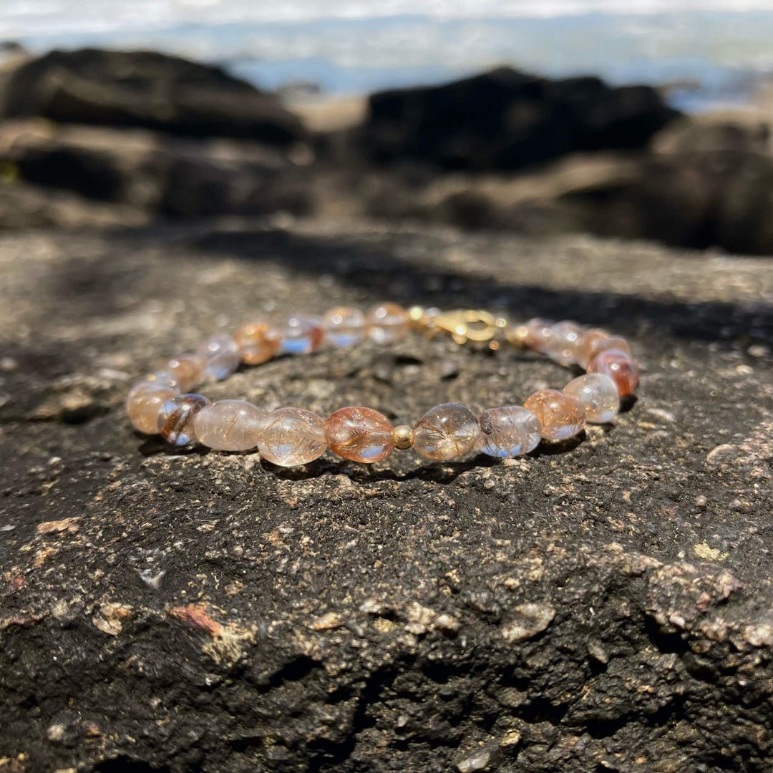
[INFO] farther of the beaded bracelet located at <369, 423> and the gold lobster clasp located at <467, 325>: The gold lobster clasp
